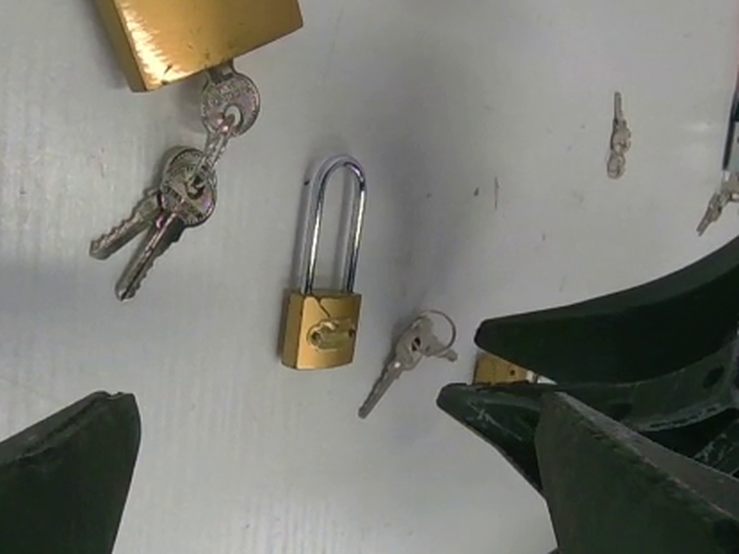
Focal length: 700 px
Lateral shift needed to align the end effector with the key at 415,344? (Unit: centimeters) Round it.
3 centimeters to the right
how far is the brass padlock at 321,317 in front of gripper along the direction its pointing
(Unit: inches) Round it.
3 inches
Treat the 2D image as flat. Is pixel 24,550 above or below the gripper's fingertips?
below
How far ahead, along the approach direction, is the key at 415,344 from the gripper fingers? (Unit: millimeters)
104 millimeters
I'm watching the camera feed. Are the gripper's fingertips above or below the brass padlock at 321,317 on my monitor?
below
